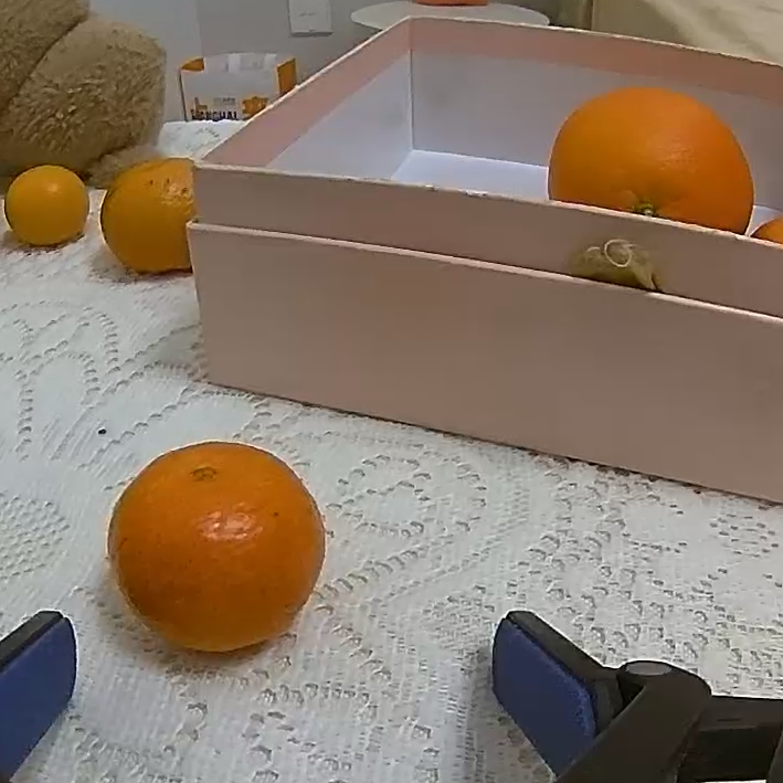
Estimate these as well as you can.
breadth of the small orange at pixel (213, 541): 40mm
deeper of the small orange at pixel (213, 541) and the pink box at pixel (384, 252): the pink box
